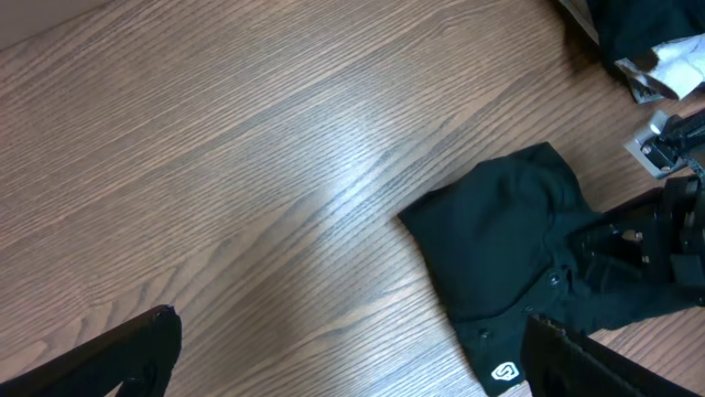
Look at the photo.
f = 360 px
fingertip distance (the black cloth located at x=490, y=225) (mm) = 259
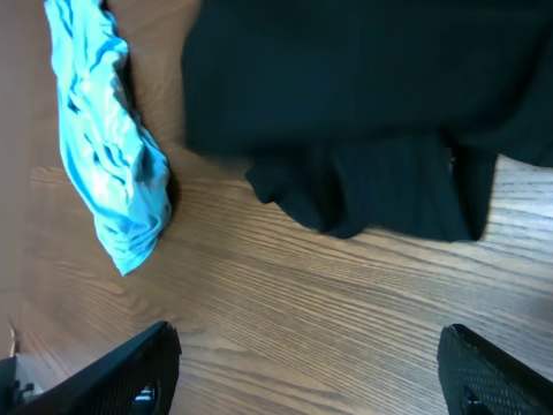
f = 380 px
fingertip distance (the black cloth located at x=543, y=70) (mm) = 172
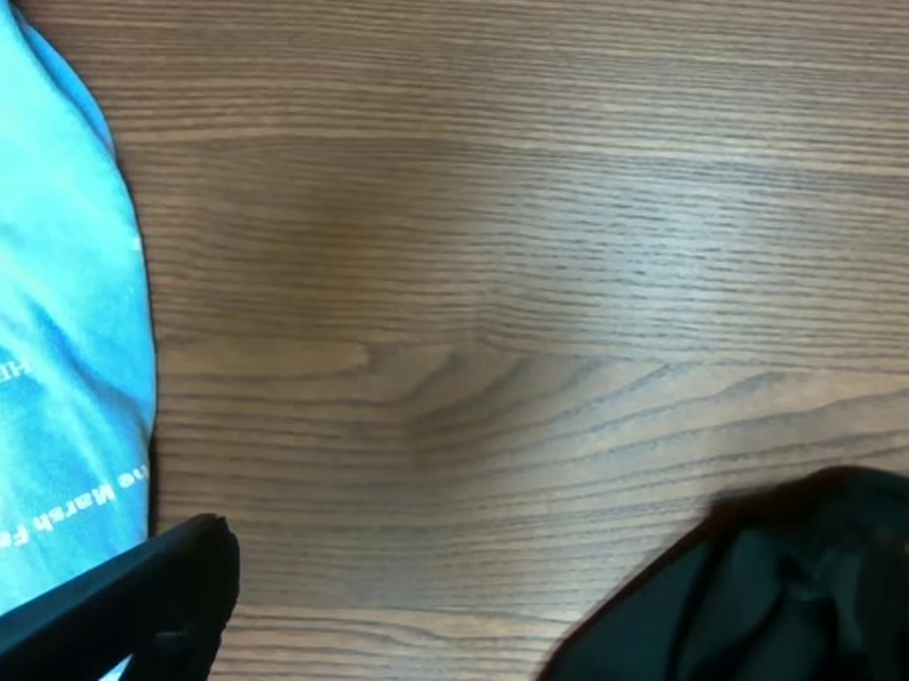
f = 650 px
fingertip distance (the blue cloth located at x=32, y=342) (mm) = 270
